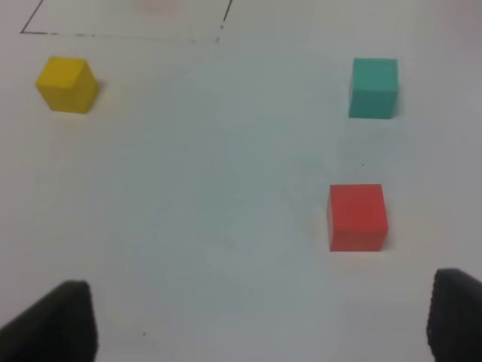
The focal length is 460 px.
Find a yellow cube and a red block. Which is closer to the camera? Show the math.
Yellow cube: at (68, 86), depth ≈ 45.5 cm
Red block: at (355, 213), depth ≈ 35.6 cm
Comparison: 35.6 < 45.5
Closer: red block
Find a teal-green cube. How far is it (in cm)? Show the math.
Pixel: (373, 96)
Opposite edges: (373, 117), (375, 59)
Span in the image = √((375 - 373)² + (117 - 59)²) = 58 px
Physical span ≈ 5.6 cm
Depth = focal length · physical span / span in the image = 460 · 5.6 / 58 = 44.4 cm
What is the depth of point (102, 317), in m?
0.358
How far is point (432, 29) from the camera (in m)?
0.537
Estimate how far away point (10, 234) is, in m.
0.404
